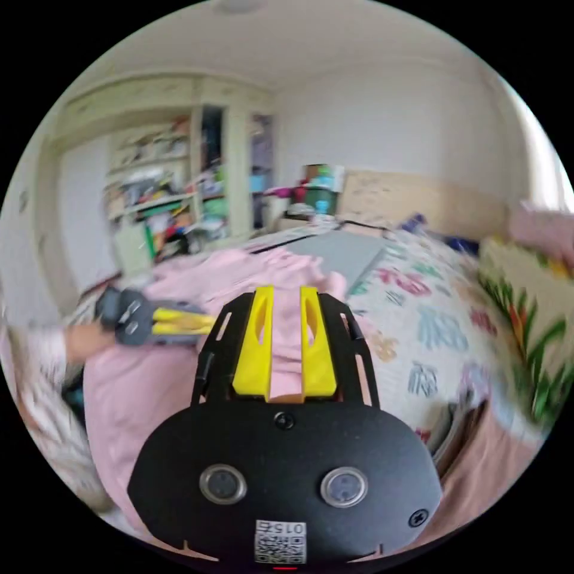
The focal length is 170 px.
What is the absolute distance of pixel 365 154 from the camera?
2368mm

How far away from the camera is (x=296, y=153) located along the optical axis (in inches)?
126.67

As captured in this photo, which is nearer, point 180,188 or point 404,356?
point 404,356

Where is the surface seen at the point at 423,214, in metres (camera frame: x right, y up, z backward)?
(2.315, 1.293, -2.073)

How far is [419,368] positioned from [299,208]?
315.0 centimetres

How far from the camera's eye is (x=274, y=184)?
3.936 metres

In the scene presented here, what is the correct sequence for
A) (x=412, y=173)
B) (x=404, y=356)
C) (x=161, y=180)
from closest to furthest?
(x=404, y=356) < (x=412, y=173) < (x=161, y=180)

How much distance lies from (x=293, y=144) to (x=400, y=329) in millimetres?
4515

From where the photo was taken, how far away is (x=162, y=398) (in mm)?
277

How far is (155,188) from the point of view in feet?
8.679

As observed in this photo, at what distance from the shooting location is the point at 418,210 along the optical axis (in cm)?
210.3

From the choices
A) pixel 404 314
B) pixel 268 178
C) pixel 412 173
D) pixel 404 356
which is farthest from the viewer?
pixel 268 178

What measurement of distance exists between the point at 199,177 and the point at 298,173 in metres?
2.290

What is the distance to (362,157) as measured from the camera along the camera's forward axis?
2429 mm

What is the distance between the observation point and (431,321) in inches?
18.97

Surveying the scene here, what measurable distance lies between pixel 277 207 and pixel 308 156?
145.5 cm

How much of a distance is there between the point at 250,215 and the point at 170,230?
6.724 ft

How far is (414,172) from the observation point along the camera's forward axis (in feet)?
6.321

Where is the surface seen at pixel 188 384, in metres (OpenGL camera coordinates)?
(-0.218, -0.210, -0.314)

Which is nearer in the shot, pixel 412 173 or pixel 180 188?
pixel 412 173

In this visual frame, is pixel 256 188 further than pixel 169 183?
Yes

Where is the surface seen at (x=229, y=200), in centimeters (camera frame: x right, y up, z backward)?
(-129.2, 218.9, -358.7)

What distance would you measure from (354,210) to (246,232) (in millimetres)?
2749
